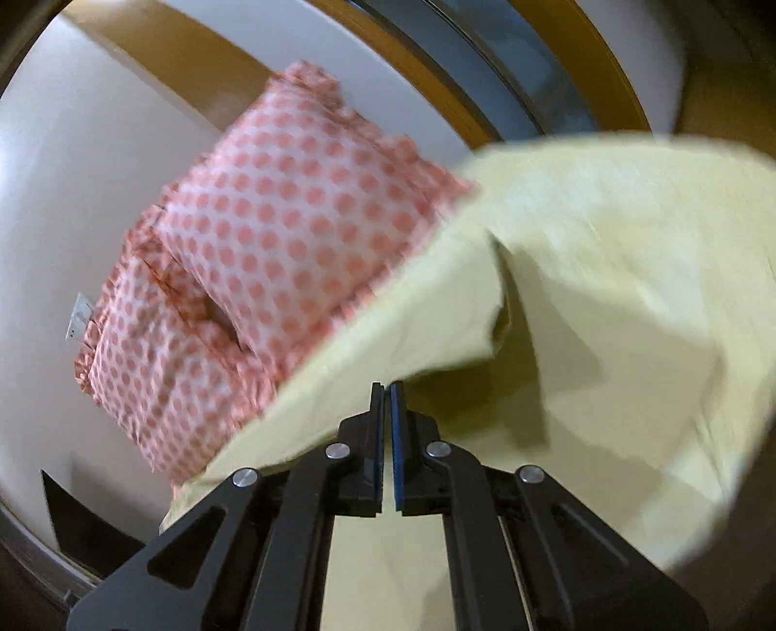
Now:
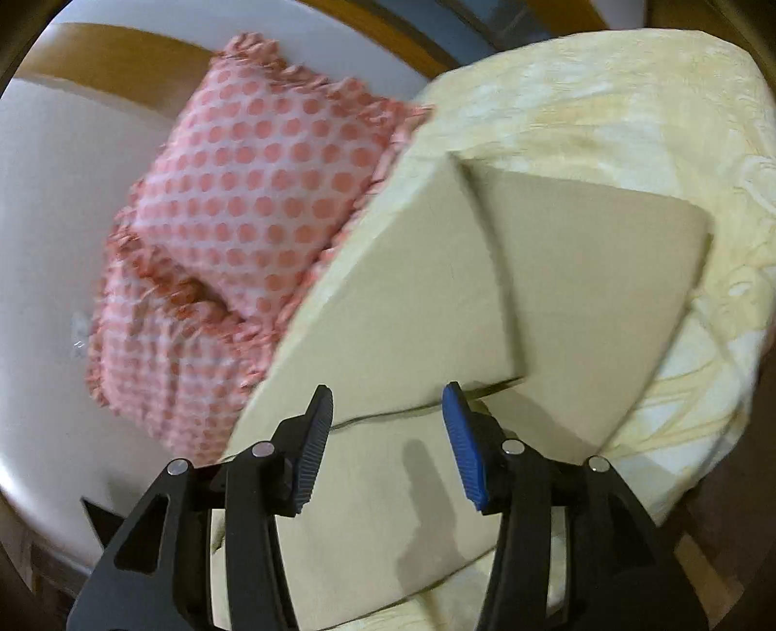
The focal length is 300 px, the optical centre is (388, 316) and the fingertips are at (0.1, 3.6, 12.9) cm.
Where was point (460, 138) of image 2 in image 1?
[503, 226]
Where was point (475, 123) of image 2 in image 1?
[520, 213]
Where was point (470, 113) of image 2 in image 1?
[516, 202]
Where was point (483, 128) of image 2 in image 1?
[527, 221]
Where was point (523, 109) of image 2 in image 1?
[569, 211]
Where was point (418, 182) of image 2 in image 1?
[456, 262]
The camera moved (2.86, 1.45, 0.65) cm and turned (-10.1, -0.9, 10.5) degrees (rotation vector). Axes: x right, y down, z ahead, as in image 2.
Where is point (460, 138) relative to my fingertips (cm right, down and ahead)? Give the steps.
In image 1: (503, 226)
Lens distortion: significant, but it mostly cancels in the depth
With the camera's turn undone = (503, 226) rotated by (10.1, 0.9, -10.5) degrees = (493, 142)
Disparity in x = 493 - 460 = 33 px
Pixels from centre = 493 - 388 = 105 px
Depth = (focal length × move right - pixels from centre × move ahead) / disparity = (300 × 2.86 - 105 × 0.65) / 33 = (858 - 68.25) / 33 = 789.75 / 33 = 23.9 cm
Right of the camera ≈ 6.6 cm
Down from the camera ≈ -16.7 cm
From the fingertips = (right, down, depth) - fingertips = (6.6, -16.7, 23.9) - (0.1, 3.6, 12.9) = (6.5, -20.3, 11.0) cm
Between the fingers? no
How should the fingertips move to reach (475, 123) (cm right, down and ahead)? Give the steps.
In image 1: (520, 213)
Lens distortion: significant, but it mostly cancels in the depth
With the camera's turn undone = (520, 213) rotated by (10.1, 0.9, -10.5) degrees = (510, 123)
Disparity in x = 510 - 475 = 35 px
Pixels from centre = 510 - 388 = 122 px
Depth = (focal length × move right - pixels from centre × move ahead) / disparity = (300 × 2.86 - 122 × 0.65) / 35 = (858 - 79.3) / 35 = 778.7 / 35 = 22.2 cm
Right of the camera ≈ 7.8 cm
Down from the camera ≈ -17.5 cm
From the fingertips = (right, down, depth) - fingertips = (7.8, -17.5, 22.2) - (0.1, 3.6, 12.9) = (7.7, -21.1, 9.3) cm
Between the fingers? no
